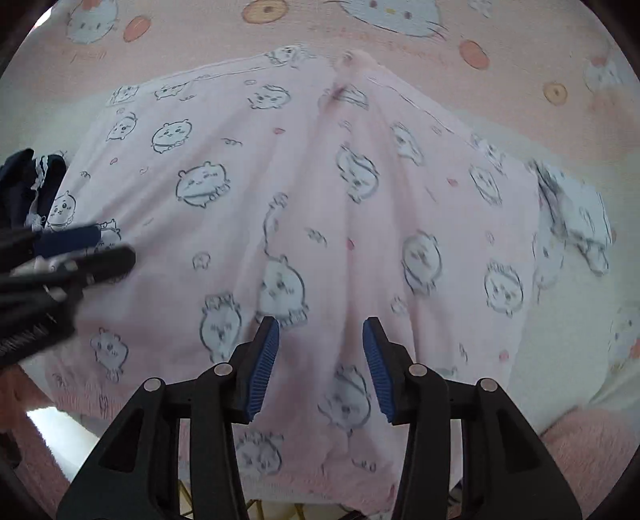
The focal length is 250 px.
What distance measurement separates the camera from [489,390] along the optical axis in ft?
0.20

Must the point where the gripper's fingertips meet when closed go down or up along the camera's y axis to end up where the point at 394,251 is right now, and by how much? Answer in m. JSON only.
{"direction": "up", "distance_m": 0.045}

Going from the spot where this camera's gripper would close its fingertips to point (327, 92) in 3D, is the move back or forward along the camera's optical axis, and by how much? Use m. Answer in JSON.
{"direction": "forward", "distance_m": 0.052}

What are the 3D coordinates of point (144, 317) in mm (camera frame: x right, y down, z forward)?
(-102, 30, 116)

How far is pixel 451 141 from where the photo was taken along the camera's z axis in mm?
179

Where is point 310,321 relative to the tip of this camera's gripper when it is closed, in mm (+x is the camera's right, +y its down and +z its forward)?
(-5, -8, -3)

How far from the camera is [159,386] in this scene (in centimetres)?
6.6

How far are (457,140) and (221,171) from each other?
0.668 ft

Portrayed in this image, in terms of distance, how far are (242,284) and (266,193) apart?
2.29 inches

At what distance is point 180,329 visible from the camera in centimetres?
11.7

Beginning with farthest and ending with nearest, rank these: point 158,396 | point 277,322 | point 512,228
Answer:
point 512,228, point 277,322, point 158,396

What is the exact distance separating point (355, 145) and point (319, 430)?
0.18 meters

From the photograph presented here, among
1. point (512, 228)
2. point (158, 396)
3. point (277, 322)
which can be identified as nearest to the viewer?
point (158, 396)

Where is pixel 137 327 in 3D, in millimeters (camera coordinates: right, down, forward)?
(-107, 36, 113)

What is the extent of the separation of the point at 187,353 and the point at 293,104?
197 mm

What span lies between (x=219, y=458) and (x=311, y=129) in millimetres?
195

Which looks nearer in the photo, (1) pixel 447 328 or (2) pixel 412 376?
(2) pixel 412 376

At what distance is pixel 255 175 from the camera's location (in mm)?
148

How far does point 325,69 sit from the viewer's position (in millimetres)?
195

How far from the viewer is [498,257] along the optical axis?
0.491 feet

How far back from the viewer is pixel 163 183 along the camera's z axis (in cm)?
14.1

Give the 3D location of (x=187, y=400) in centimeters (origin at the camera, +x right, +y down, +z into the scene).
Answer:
(-4.5, 4.6, 6.6)

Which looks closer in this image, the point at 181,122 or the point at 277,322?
the point at 277,322

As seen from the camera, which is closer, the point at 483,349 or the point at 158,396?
the point at 158,396

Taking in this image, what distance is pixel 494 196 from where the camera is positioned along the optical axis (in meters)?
0.17

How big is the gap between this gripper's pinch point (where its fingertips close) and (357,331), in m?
0.02

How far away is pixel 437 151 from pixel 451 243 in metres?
0.09
